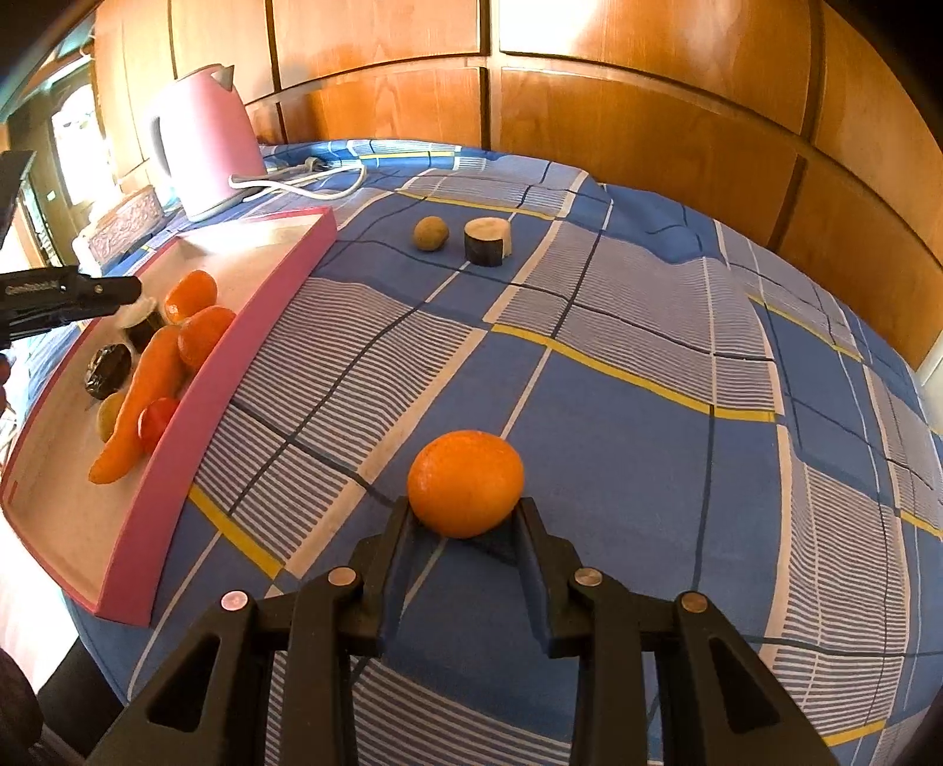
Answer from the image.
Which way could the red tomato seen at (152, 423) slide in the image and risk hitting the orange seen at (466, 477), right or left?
right
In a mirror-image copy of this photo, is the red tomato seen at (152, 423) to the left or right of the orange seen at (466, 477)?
right
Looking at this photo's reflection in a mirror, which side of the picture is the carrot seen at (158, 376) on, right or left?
right
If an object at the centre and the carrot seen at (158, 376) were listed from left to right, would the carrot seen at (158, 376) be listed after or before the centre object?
before
